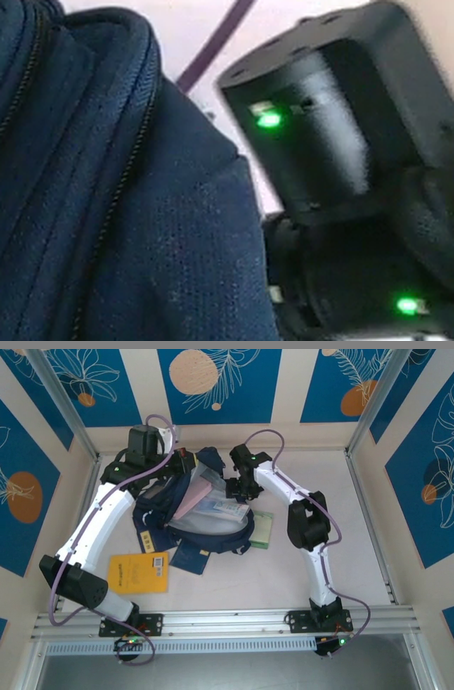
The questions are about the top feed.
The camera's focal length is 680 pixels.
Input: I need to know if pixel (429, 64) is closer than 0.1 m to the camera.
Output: No
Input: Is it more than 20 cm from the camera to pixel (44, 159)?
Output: No
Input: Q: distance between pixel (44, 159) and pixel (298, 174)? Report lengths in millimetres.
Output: Approx. 119 mm
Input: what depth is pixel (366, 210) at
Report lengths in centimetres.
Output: Approx. 23.3 cm
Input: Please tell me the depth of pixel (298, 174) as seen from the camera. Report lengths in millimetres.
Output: Approx. 234 mm
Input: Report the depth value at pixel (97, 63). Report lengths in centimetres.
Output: Approx. 14.2 cm
